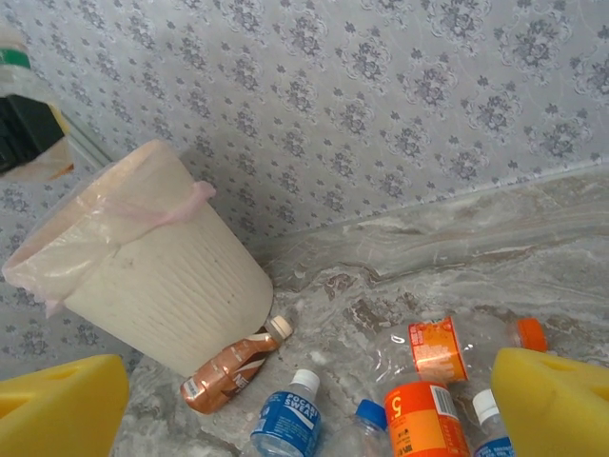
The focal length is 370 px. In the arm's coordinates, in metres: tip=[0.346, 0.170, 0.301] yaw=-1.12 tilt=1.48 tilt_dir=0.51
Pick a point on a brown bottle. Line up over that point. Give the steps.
Brown bottle: pixel (229, 372)
Spot straight below the gripper: below the image
Gap right in the image: about -0.267 m
Gap up in the image: about 0.254 m
Image right, in the arm's axes = (cos(yaw), sin(yaw)) = (cos(-1.12), sin(-1.12)) = (0.436, -0.900)
Image up, in the arm's axes = (-sin(yaw), cos(yaw)) = (0.900, 0.436)
Move = gap right * image right + gap up * image up = -0.267 * (0.436, -0.900) + 0.254 * (0.900, 0.436) = (0.112, 0.351) m
New position = tip + move = (0.346, 0.170) + (0.112, 0.351) = (0.458, 0.521) m
Length of the move = sqrt(0.112^2 + 0.351^2) = 0.368 m
Lined up to begin with (within 0.02 m)? 0.368 >= 0.02, so no
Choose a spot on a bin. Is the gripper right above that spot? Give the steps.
Bin: pixel (163, 287)
Spot straight below the gripper: below the image
Gap right in the image: about -0.270 m
Gap up in the image: about 0.294 m
Image right, in the arm's axes = (cos(yaw), sin(yaw)) = (cos(-1.12), sin(-1.12)) = (0.436, -0.900)
Image up, in the arm's axes = (-sin(yaw), cos(yaw)) = (0.900, 0.436)
Move = gap right * image right + gap up * image up = -0.270 * (0.436, -0.900) + 0.294 * (0.900, 0.436) = (0.147, 0.371) m
New position = tip + move = (0.346, 0.170) + (0.147, 0.371) = (0.493, 0.541) m
Length of the move = sqrt(0.147^2 + 0.371^2) = 0.399 m
Lined up (within 0.02 m)? 0.399 >= 0.02, so no
